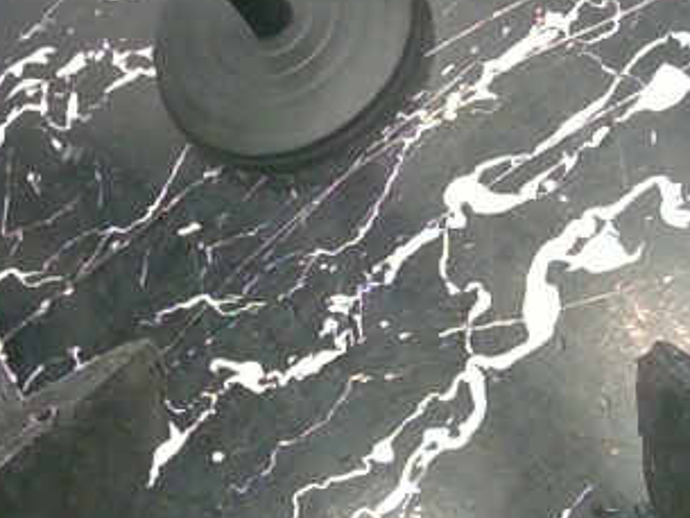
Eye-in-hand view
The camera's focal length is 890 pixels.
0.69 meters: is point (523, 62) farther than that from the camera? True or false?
False
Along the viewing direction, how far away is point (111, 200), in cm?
The camera is 36 centimeters from point (111, 200).
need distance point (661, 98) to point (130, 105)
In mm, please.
209 millimeters or so.
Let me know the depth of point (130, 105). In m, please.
That's 0.37 meters.
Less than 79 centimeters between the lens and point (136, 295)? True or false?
True
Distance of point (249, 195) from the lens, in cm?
34 centimeters, roughly.
